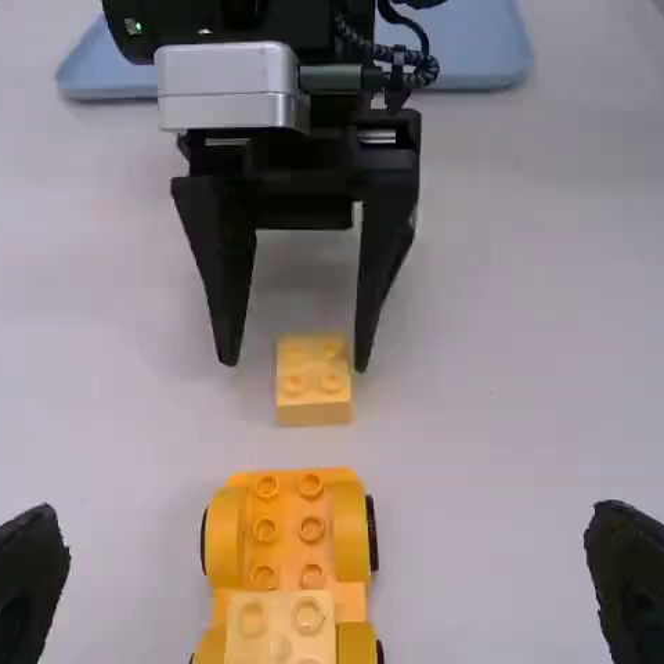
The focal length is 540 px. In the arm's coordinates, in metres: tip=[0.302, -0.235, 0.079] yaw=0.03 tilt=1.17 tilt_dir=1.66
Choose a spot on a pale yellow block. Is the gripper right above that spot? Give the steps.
Pale yellow block: at (280, 630)
Where the gripper would land: (363, 636)
Gap right in the image ≈ -0.024 m
Gap up in the image ≈ 0.002 m
Image right, in the arm's axes = (cos(yaw), sin(yaw)) = (cos(0.03), sin(0.03)) = (1.000, 0.030)
Image up, in the arm's axes = (-sin(yaw), cos(yaw)) = (-0.030, 1.000)
Move = gap right × image right + gap up × image up = -0.024 × (1.000, 0.030) + 0.002 × (-0.030, 1.000) = (-0.024, 0.001) m
Target = tip + move = (0.302, -0.235) + (-0.024, 0.001) = (0.278, -0.234) m
Distance to move = √((-0.024)² + 0.001²) = 0.024 m
Lined up (within 0.02 m)? 0.024 ≥ 0.02, so no
